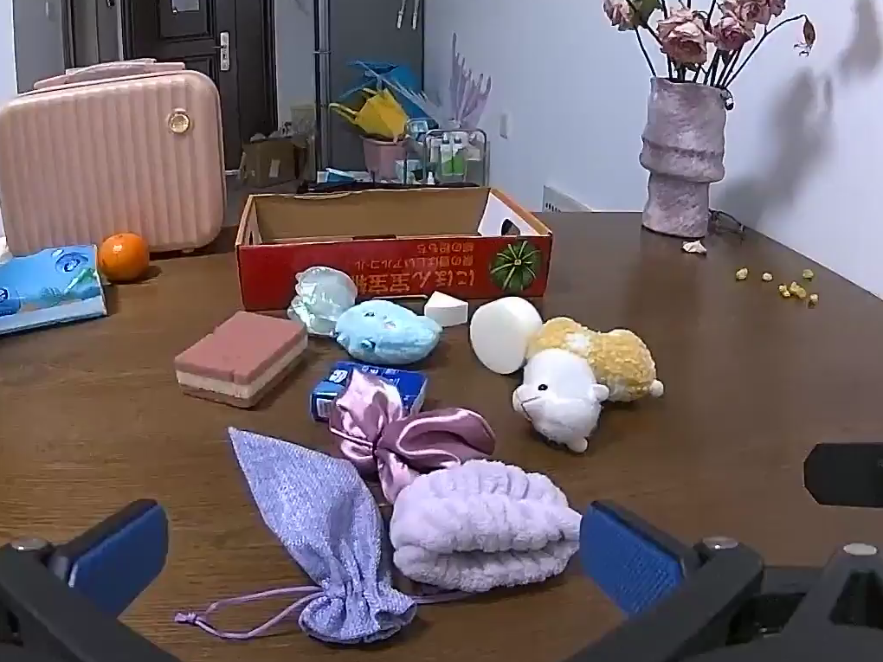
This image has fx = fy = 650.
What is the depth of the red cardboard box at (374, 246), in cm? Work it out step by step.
True span ≈ 32.6 cm
Opposite edges: (237, 253), (551, 238)
Span in the image = √((551 - 237)² + (253 - 238)²) = 314 px
Distance = focal length · true span / span in the image = 650 · 32.6 / 314 = 67.5 cm
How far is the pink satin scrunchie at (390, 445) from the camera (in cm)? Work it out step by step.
True span ≈ 5.4 cm
Opposite edges: (387, 498), (418, 413)
Span in the image = √((418 - 387)² + (498 - 413)²) = 90 px
Distance = focal length · true span / span in the image = 650 · 5.4 / 90 = 39.0 cm
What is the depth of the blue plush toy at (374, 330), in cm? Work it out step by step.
True span ≈ 8.7 cm
Opposite edges: (336, 326), (437, 339)
Span in the image = √((437 - 336)² + (339 - 326)²) = 102 px
Distance = focal length · true span / span in the image = 650 · 8.7 / 102 = 55.4 cm
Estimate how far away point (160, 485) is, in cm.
41.1
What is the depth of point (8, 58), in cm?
238.7
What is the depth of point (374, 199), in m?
0.851
